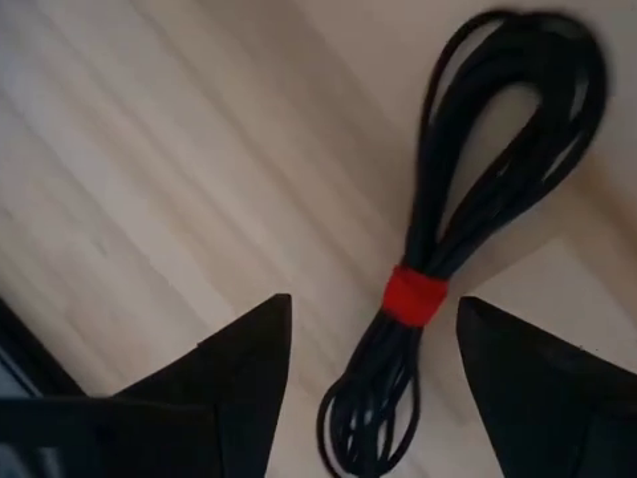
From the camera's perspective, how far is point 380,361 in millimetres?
167

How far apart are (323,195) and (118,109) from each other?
10.8cm

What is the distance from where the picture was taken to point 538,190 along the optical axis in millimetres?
134

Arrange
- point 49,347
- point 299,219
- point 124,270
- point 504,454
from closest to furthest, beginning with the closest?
point 504,454
point 299,219
point 124,270
point 49,347

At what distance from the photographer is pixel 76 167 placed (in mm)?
229

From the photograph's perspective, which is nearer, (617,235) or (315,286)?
(617,235)

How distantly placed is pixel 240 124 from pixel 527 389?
14.7 centimetres

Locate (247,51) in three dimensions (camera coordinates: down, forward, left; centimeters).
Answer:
(-7.3, 16.8, 2.7)

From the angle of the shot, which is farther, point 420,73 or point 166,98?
point 166,98

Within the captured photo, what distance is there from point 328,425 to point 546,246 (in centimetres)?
11.7

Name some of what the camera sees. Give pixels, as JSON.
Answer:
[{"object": "red tie band", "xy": [414, 295]}]

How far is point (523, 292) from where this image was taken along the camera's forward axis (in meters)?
0.153

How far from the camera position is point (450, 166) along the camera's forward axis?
5.68 inches

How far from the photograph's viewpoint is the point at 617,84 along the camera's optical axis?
0.399 ft

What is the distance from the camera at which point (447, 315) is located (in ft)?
0.551

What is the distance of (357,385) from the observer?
17.3cm

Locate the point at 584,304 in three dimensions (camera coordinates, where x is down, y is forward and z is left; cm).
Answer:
(2.3, 14.5, -9.4)

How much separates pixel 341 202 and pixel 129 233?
0.121m
